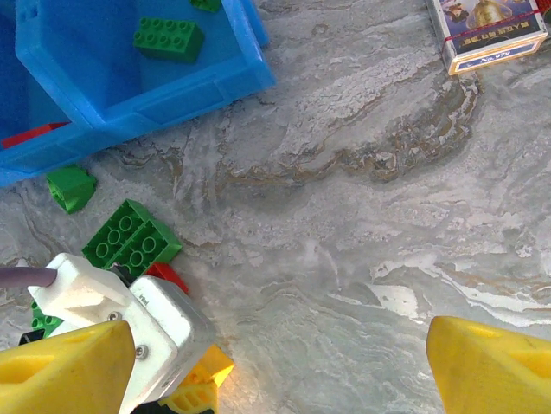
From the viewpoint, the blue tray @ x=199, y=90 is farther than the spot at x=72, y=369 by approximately 20 cm.
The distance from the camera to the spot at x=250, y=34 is 23 cm.
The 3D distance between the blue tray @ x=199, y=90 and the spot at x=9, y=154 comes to 19 cm.
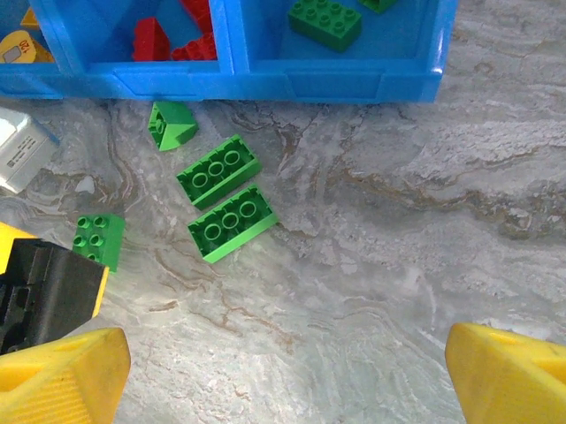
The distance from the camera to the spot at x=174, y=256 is 29 cm.
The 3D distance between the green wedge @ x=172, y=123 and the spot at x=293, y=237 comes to 14 cm.
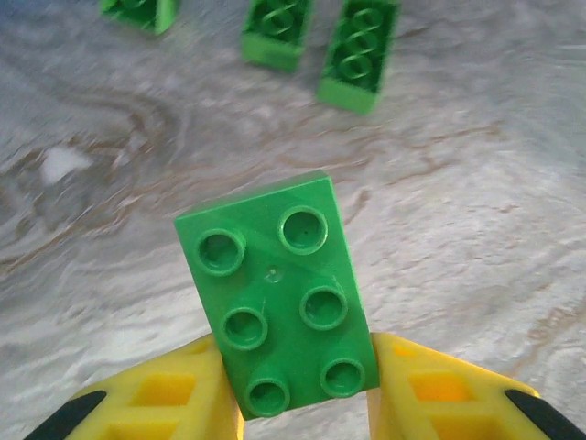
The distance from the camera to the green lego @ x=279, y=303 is 7 cm.
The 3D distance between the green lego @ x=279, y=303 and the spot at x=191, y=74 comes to 17 cm.
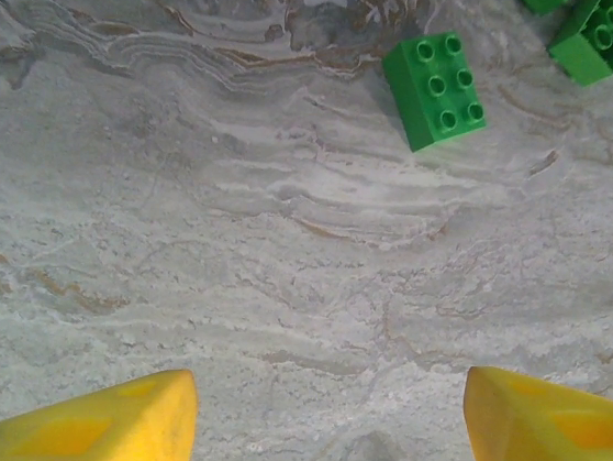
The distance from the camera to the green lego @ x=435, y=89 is 19 cm.
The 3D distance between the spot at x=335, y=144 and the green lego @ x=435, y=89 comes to 5 cm.
